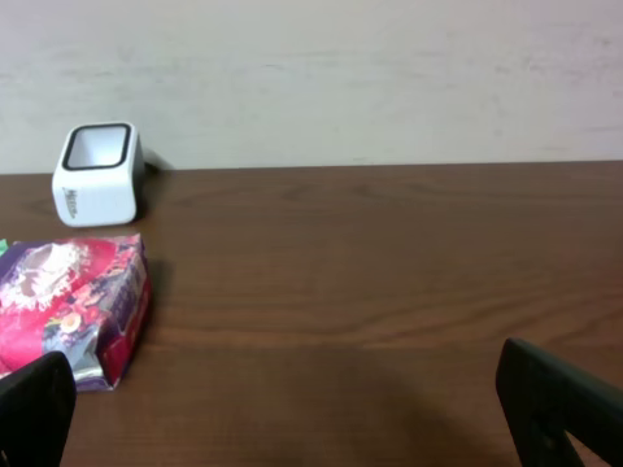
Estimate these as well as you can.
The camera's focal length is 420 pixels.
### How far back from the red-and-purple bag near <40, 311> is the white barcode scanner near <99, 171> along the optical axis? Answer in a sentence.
Measured from the camera, the white barcode scanner near <99, 171> sits behind the red-and-purple bag near <40, 311> by 18.1 centimetres.

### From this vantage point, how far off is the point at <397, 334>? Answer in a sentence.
From where the picture was taken, the point at <397, 334> is about 33.0 centimetres away.

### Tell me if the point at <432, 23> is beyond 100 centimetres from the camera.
nope

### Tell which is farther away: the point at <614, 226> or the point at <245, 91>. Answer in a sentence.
As for the point at <614, 226> and the point at <245, 91>, the farther away is the point at <245, 91>.

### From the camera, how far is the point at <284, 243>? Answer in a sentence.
From the look of it, the point at <284, 243> is 43.8 centimetres from the camera.

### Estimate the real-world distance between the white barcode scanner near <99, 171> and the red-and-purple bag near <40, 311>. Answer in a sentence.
The 3D distance between the white barcode scanner near <99, 171> and the red-and-purple bag near <40, 311> comes to 22.4 centimetres.

